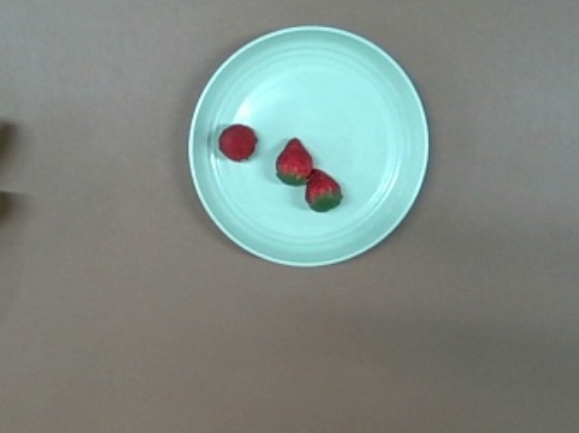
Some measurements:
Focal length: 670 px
### With the pale mint-green plate near (322, 86) as the fixed target, is the red strawberry near (293, 163) moved down or up in the image?
A: up
B: down
A

### Is the pale mint-green plate near (322, 86) less than 40 cm wide from edge to edge?
A: Yes
B: No
A

